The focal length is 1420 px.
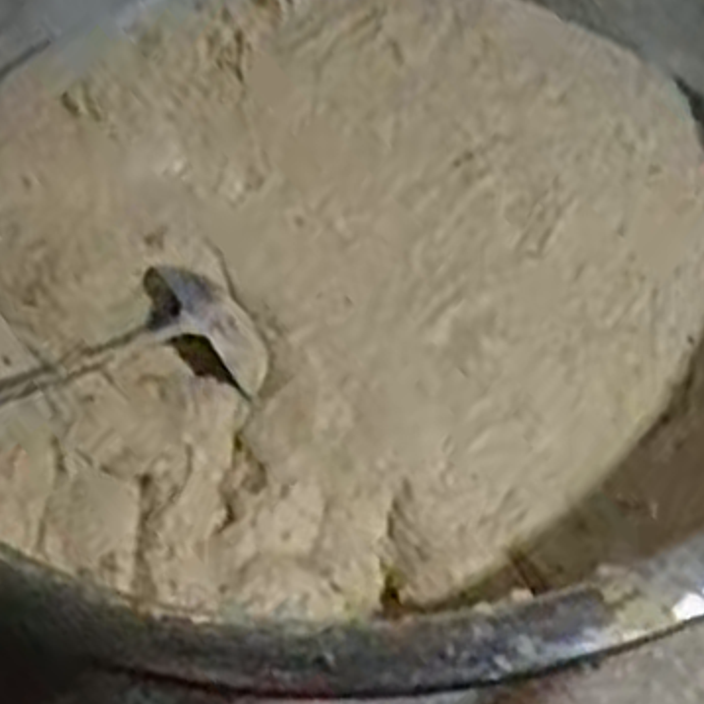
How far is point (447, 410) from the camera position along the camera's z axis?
0.717 metres

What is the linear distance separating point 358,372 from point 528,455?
0.322 feet

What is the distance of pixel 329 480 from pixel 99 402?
0.395 ft

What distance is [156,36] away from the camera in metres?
0.880

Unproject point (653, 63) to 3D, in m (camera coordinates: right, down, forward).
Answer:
(0.185, -0.176, 0.877)

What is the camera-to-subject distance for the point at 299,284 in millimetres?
772

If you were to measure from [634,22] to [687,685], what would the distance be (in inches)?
16.26

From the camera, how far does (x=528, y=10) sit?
0.916 meters

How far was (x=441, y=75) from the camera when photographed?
862 millimetres

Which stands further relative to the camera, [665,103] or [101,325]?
[665,103]

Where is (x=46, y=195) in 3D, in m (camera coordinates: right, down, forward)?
(-0.167, -0.085, 0.780)

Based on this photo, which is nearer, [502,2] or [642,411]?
[642,411]

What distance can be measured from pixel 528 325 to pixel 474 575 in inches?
6.34

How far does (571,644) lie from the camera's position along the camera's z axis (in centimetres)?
51.5

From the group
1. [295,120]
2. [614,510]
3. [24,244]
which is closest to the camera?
[614,510]

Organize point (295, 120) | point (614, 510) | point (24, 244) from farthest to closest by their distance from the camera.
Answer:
point (295, 120)
point (24, 244)
point (614, 510)

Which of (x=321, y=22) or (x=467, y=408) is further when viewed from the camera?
(x=321, y=22)

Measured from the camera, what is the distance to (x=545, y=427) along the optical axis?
71.4 centimetres

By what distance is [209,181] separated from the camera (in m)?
0.798

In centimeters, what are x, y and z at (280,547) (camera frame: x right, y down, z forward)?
(-3.4, 9.2, 66.0)

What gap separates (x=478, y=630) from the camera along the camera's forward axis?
51.9 centimetres

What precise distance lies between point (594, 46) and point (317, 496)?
36.8 centimetres

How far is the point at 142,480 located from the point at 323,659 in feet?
0.622
